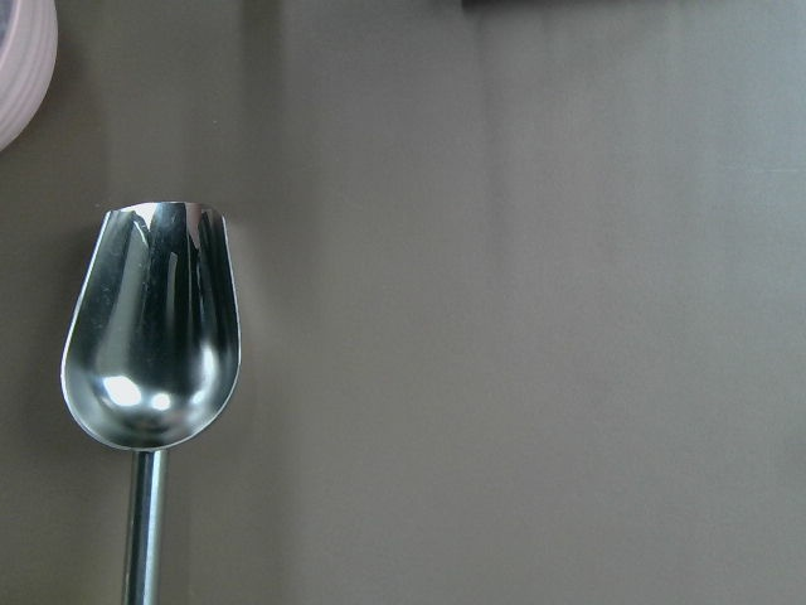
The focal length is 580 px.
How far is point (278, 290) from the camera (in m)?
0.370
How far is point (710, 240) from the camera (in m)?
0.385
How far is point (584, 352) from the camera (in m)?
0.379
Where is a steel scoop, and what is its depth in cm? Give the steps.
Pixel: (150, 335)
Endpoints: (62, 381), (216, 417)
Span in pixels = √((216 - 62)² + (417 - 381)²) = 158 px
Physical span ≈ 8.6 cm
Depth = focal length · physical span / span in pixels = 580 · 8.6 / 158 = 31.6 cm
